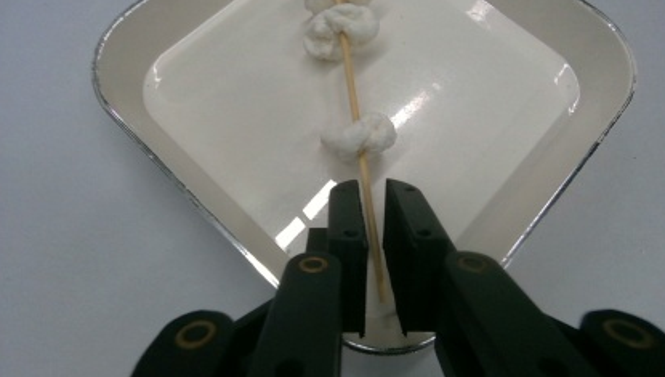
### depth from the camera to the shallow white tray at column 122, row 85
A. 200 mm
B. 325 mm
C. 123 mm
C

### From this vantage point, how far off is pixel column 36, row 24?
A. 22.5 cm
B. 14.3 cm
B

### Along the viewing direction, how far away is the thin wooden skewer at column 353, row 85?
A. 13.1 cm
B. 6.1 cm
A

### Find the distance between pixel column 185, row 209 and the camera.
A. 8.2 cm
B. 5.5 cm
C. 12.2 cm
C

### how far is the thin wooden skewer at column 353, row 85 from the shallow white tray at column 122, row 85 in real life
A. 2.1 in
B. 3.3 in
B

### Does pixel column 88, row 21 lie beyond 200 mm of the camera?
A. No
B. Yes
A

